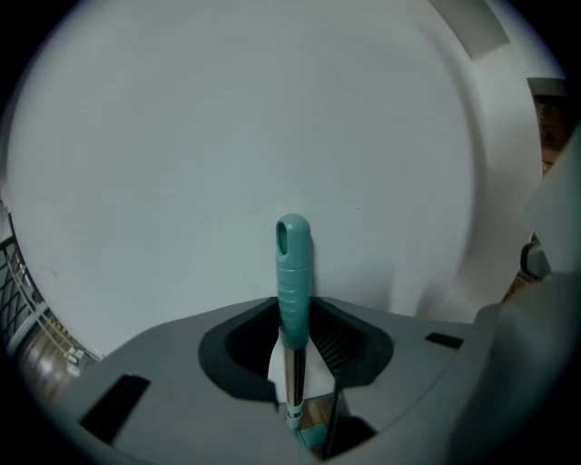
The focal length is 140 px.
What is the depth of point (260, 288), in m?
0.092
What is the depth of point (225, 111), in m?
0.068
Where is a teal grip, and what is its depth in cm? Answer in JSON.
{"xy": [293, 230], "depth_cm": 8.2}
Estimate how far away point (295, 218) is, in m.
0.084
